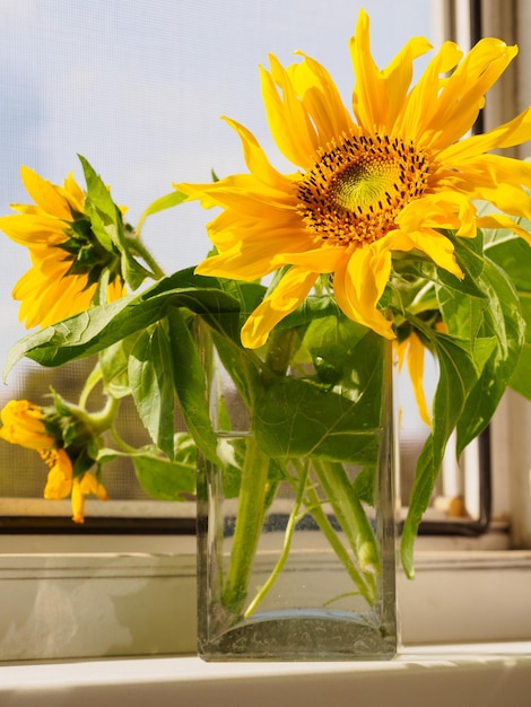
Prompt: Camera distance of the glass vase?
Response: 820 millimeters.

Prompt: From the camera, how far is the green leaf at column 440, row 434?
Response: The green leaf at column 440, row 434 sits about 815 millimeters away.

Prompt: Depth of the green stem at column 246, row 525 from the viewer?
Response: Looks like 822 millimeters.

